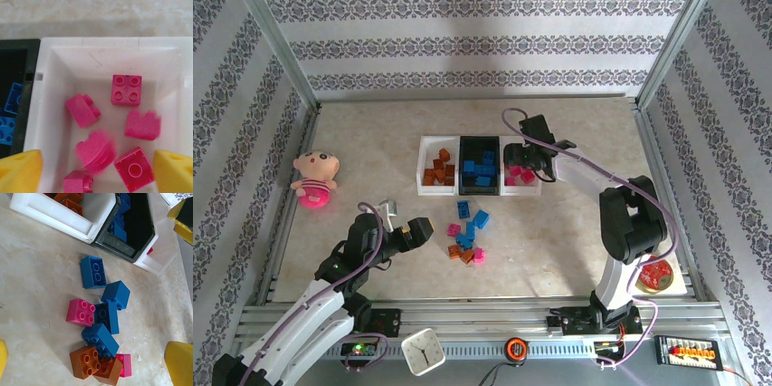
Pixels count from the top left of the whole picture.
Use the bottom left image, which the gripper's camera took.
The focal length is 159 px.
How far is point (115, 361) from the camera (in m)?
0.217
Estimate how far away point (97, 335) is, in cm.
20.8
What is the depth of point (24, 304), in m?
0.182
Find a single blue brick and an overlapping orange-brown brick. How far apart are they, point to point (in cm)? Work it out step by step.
Single blue brick: at (93, 271), depth ≈ 24.8 cm
Overlapping orange-brown brick: at (86, 366), depth ≈ 19.7 cm
Offset across the image ≈ 12.5 cm
Depth offset = 24.8 − 19.7 = 5.1 cm
Total distance = √(offset across the image² + depth offset²) = √(12.5² + 5.1²) = 13.5 cm
